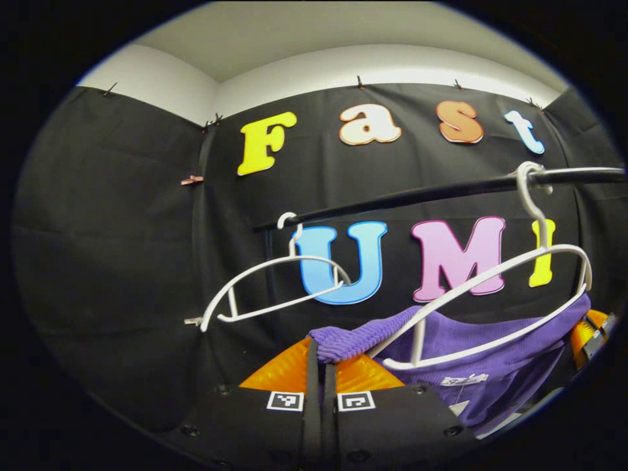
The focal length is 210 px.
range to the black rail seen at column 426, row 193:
8 in
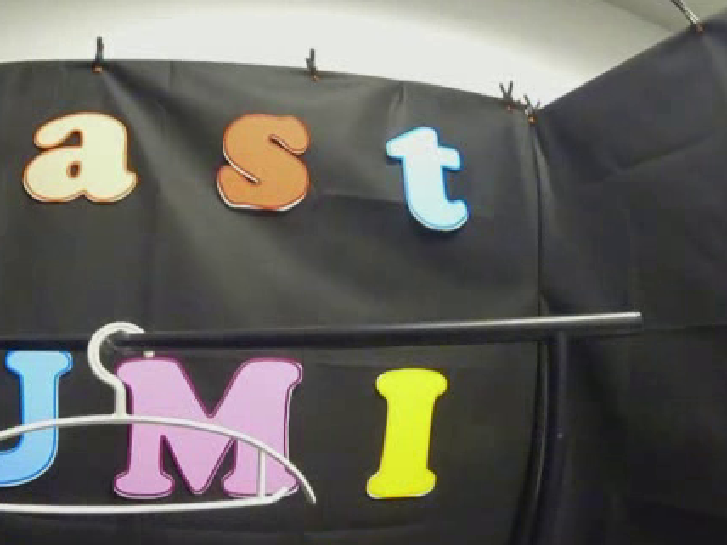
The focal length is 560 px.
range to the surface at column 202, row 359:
37 in
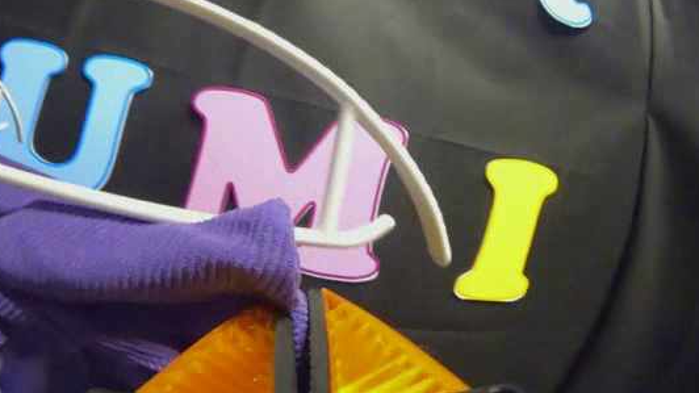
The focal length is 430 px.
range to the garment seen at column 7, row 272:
5 in
